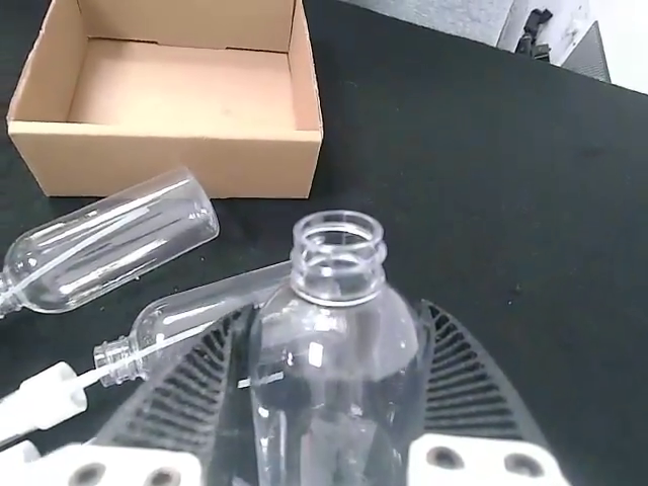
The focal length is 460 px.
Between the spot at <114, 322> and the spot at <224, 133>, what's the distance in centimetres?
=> Approx. 10.8 cm
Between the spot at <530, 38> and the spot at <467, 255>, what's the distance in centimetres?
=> Approx. 117.6 cm
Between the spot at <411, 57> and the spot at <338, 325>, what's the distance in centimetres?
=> Approx. 31.8 cm
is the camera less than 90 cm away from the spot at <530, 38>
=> No
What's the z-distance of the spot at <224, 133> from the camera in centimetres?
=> Approx. 23.5 cm
